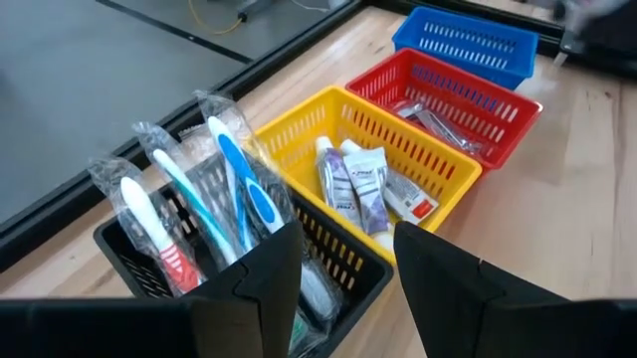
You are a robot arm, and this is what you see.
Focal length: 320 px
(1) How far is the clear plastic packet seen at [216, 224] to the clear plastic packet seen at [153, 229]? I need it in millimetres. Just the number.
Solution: 37
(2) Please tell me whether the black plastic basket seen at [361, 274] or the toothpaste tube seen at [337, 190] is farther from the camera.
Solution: toothpaste tube
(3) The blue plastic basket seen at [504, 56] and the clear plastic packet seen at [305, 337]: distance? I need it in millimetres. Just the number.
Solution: 421
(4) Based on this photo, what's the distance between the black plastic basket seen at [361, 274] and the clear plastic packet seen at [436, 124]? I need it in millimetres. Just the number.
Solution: 188
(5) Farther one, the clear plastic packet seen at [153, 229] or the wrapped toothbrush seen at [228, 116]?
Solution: wrapped toothbrush
